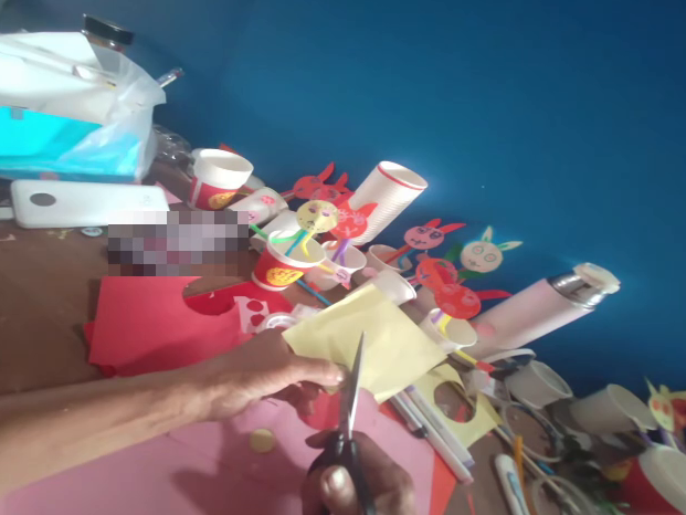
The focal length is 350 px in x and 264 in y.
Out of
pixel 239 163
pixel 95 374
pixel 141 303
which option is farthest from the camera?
pixel 239 163

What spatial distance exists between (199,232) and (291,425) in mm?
306

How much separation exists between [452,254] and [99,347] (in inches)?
16.91

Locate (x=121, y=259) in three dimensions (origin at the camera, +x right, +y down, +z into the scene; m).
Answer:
(-0.252, 0.002, 0.389)

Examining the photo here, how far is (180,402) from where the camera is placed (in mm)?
218

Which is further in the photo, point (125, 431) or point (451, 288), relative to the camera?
point (451, 288)

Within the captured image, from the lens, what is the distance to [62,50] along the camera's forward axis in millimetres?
359

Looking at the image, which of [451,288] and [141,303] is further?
[451,288]

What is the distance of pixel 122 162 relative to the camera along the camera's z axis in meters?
0.427

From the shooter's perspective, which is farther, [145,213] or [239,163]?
[239,163]

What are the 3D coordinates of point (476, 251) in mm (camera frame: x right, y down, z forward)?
(186, -12, 485)

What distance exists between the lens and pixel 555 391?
47.6cm

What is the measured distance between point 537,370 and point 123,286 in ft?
1.712

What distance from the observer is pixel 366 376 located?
272 mm

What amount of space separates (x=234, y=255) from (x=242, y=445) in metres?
0.292

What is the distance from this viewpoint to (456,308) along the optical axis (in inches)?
16.47

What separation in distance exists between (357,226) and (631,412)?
0.478 m

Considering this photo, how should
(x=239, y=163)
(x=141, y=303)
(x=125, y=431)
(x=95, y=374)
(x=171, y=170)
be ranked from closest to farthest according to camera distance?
1. (x=125, y=431)
2. (x=95, y=374)
3. (x=141, y=303)
4. (x=239, y=163)
5. (x=171, y=170)

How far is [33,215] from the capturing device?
1.114ft

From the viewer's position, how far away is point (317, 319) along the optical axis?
0.291 meters

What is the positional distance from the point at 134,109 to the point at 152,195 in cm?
13.8

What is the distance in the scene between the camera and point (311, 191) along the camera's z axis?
0.539 meters

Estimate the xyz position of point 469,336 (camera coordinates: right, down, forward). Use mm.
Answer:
(157, 129, 448)
